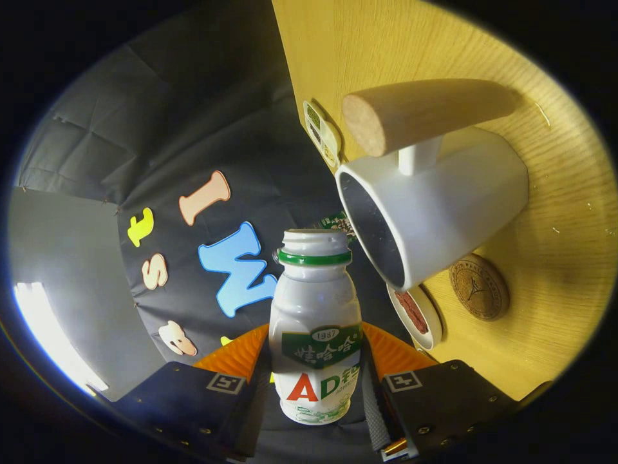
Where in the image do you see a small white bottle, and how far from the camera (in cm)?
(315, 323), 9.3 cm

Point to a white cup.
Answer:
(434, 212)

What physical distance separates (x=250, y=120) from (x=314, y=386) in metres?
1.039

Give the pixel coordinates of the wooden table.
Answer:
(550, 212)

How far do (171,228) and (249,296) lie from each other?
0.538m

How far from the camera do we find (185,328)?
802 mm

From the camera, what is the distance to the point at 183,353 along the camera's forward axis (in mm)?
789

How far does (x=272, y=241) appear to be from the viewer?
2.614 feet

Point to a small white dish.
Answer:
(416,316)

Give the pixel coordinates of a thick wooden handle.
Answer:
[424,113]

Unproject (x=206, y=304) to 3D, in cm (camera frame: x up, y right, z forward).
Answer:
(-35.9, -45.4, 80.2)

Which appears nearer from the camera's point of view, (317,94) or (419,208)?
(419,208)

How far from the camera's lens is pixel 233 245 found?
0.818m

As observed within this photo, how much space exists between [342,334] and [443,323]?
33.2 centimetres

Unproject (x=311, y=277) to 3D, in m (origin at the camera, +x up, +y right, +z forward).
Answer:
(-0.025, 0.001, 0.098)

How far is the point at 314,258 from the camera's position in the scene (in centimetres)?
9.7

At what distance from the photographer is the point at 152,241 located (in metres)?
0.879

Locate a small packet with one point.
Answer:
[322,132]

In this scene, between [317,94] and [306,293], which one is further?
[317,94]

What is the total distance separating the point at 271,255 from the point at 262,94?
31.26 inches

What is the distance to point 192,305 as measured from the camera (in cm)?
81.1

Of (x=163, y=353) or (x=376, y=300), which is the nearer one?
(x=376, y=300)

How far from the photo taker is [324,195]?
0.793 metres
